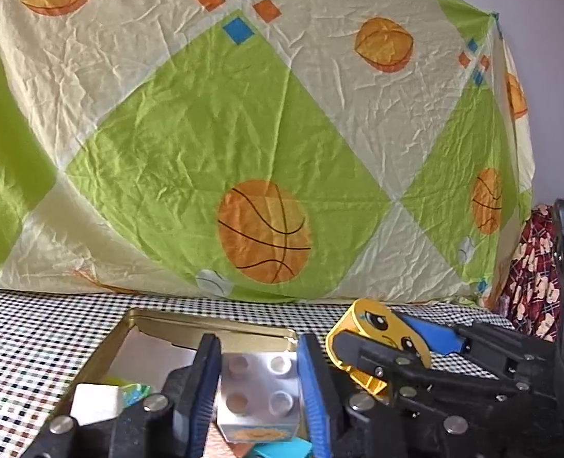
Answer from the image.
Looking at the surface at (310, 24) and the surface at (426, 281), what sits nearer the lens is the surface at (310, 24).
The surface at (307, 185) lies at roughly forty-nine centimetres from the camera.
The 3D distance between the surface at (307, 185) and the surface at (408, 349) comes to thirty-five centimetres.
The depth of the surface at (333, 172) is fifty centimetres.
